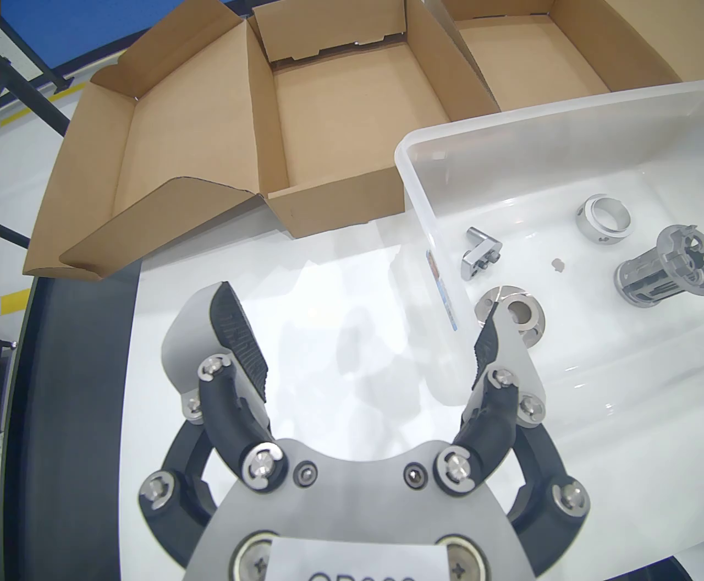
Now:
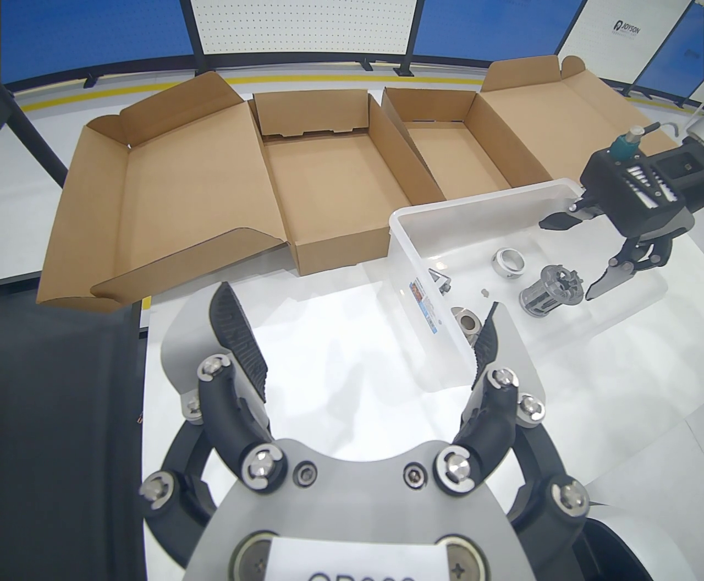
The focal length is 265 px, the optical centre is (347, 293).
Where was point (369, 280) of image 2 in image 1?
[383, 243]
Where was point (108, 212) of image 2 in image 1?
[106, 172]
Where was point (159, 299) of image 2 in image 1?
[147, 266]
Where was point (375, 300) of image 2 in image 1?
[387, 271]
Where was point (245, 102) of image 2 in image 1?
[244, 22]
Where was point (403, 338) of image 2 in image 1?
[419, 326]
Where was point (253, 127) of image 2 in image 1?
[248, 51]
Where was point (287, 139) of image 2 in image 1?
[300, 63]
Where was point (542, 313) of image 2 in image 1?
[649, 302]
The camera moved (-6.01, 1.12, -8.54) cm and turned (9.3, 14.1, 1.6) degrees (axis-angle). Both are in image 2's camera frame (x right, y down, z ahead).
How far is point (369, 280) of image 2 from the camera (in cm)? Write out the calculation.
Match in image 1: (383, 243)
Lens distortion: small
Corrected for the turn = (383, 243) rotated by (-9.3, -14.1, -1.6) degrees = (316, 287)
Parallax in x = 316 − 369 = -53 px
Pixels from centre = 316 − 347 = -31 px
Depth = (focal length × move right − pixels from centre × move ahead) / parallax = (265 × (-6.01) − (-31) × (-8.54)) / (-53) = (-1592.65 − 264.74) / (-53) = -1857.39 / (-53) = 35.0 cm
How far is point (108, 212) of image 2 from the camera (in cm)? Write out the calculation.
Match in image 1: (106, 172)
Lens distortion: too large to triangulate
Depth ≈ 33.9 cm
